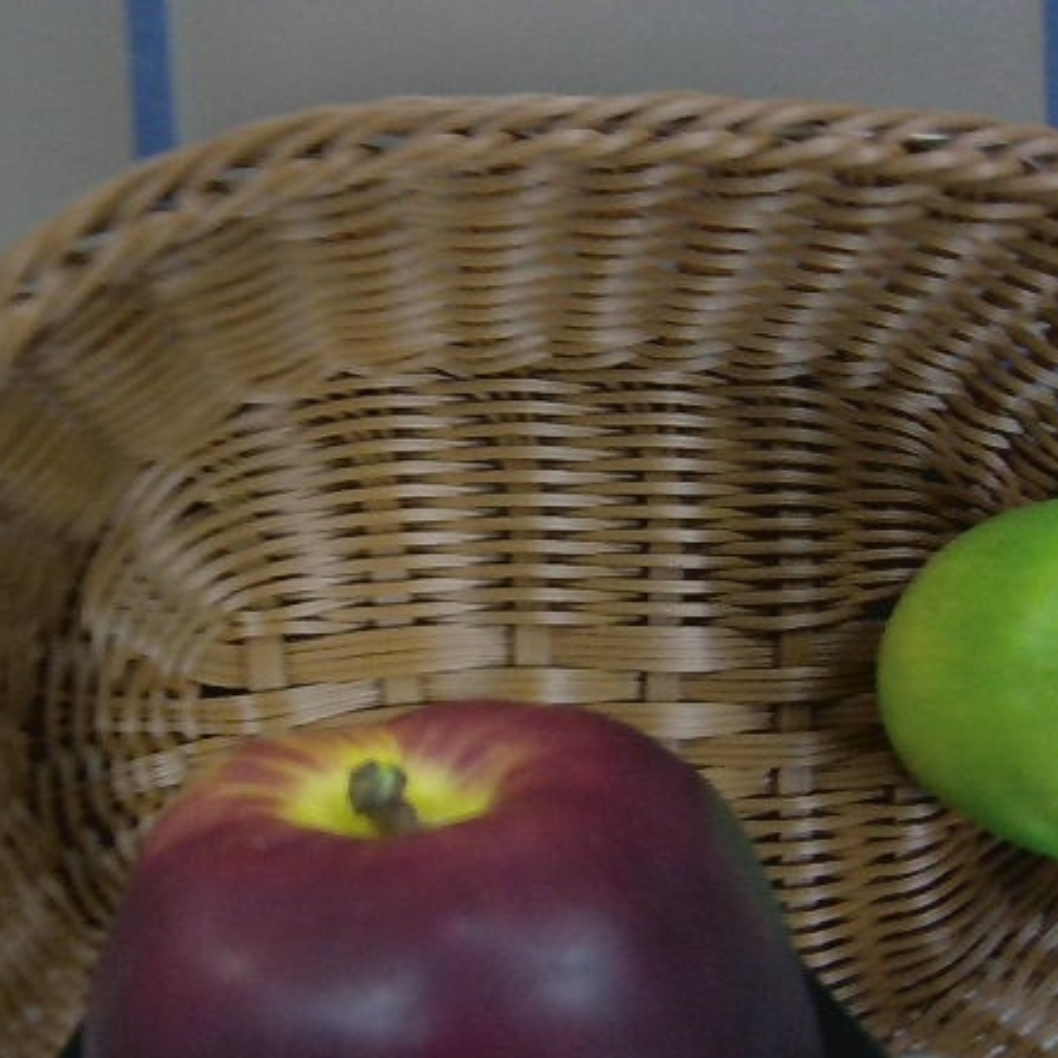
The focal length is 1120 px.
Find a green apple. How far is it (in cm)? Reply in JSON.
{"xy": [1001, 660], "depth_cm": 20.5}
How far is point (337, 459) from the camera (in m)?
0.232
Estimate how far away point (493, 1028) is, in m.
0.113
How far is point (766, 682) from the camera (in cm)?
24.6
